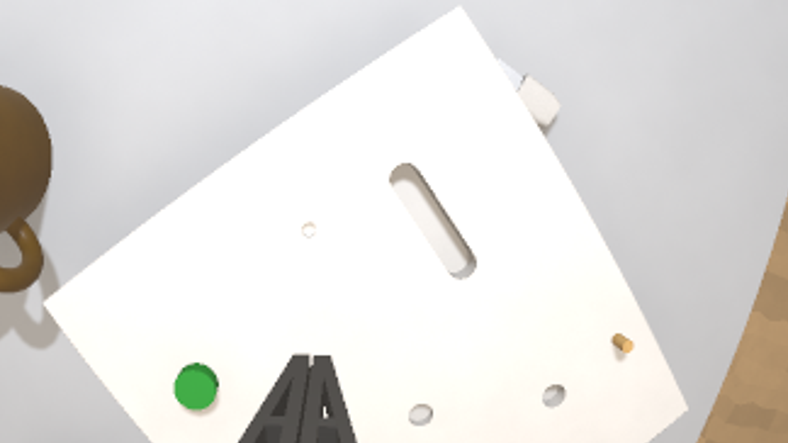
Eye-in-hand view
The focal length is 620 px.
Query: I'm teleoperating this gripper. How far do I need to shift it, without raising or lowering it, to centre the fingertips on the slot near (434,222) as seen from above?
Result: about 5 cm
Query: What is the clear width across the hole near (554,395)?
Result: about 1 cm
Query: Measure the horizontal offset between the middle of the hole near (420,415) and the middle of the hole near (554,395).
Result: about 6 cm
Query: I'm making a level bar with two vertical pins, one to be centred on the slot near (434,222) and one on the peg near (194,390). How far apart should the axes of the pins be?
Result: about 11 cm
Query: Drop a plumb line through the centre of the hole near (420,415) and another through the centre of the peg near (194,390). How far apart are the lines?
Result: about 9 cm
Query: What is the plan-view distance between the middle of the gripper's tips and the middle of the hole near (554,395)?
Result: about 12 cm
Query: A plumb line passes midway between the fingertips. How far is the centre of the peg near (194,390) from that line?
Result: about 6 cm
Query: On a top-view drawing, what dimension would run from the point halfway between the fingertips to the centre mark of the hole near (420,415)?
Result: about 7 cm
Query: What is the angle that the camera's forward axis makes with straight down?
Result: about 11°
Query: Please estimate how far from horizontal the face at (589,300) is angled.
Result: about 0°
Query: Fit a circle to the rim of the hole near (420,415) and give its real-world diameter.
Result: about 1 cm
